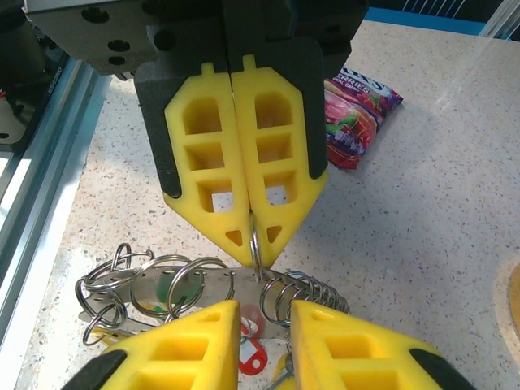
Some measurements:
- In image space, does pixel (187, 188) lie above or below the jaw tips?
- Pixel (187, 188) appears above the jaw tips in the picture.
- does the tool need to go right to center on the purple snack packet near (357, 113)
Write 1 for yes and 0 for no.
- 1
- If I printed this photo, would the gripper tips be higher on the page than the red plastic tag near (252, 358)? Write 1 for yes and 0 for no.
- 1.
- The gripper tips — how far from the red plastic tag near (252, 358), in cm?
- Roughly 15.7 cm.
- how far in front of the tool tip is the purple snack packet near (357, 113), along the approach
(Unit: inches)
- It's 11.5 in.
